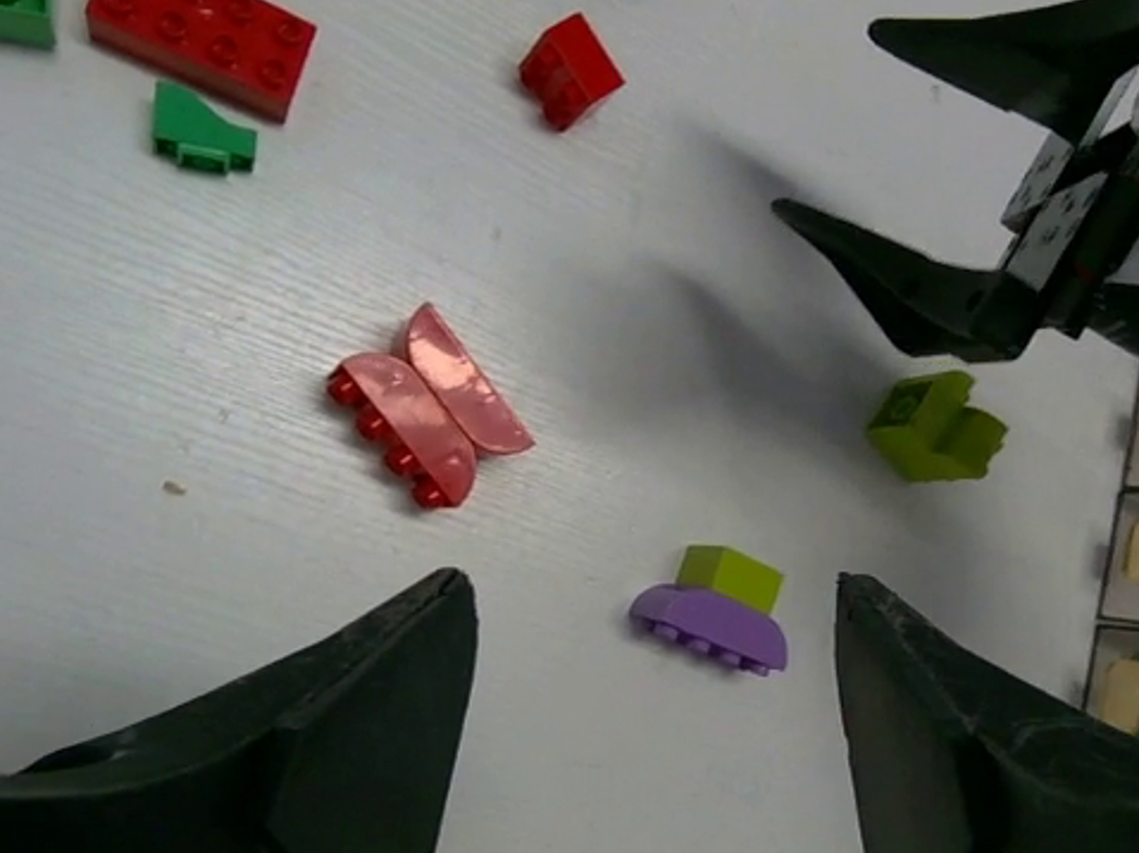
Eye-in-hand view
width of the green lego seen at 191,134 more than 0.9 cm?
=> Yes
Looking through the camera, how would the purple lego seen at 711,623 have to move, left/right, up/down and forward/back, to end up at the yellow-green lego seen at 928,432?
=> Right 10.2 cm, up 8.1 cm and forward 5.6 cm
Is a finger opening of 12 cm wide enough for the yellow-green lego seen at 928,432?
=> Yes
